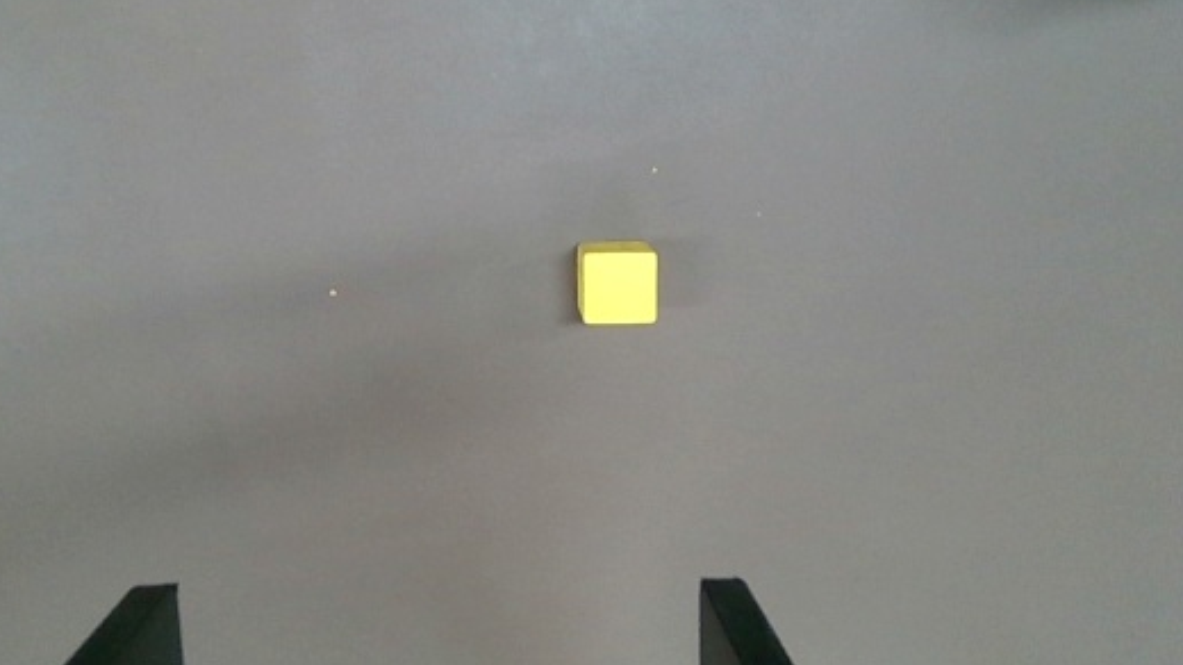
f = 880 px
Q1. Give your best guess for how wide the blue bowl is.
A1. I'd need a view that shows the blue bowl, and this one doesn't.

